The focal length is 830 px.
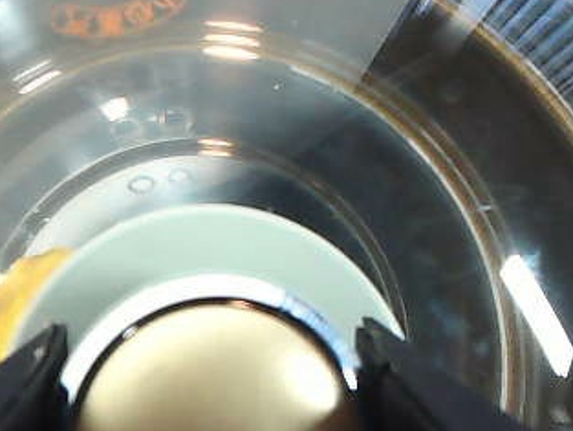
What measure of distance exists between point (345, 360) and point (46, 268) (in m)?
0.128

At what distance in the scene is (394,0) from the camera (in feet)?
0.673

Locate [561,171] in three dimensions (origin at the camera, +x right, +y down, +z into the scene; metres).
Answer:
(0.066, -0.011, 0.209)

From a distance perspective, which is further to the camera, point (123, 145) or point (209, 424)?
point (123, 145)

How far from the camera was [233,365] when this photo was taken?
0.355 ft

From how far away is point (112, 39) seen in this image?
207 millimetres

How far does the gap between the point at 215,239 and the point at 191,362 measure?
0.024m

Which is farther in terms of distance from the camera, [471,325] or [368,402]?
[471,325]

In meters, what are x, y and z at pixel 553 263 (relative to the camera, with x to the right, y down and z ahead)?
(0.067, 0.012, 0.219)

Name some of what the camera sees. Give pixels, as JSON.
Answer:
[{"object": "glass lid", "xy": [253, 15]}, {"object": "corn", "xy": [19, 292]}]

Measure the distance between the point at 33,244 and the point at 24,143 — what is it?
0.035 metres

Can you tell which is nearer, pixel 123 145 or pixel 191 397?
pixel 191 397

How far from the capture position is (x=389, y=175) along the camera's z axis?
0.800 ft

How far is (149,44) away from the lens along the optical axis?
0.213 m

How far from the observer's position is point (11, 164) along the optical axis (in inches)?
8.87

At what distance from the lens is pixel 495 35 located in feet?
0.666

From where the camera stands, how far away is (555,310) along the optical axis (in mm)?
220

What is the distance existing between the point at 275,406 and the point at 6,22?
0.126 meters
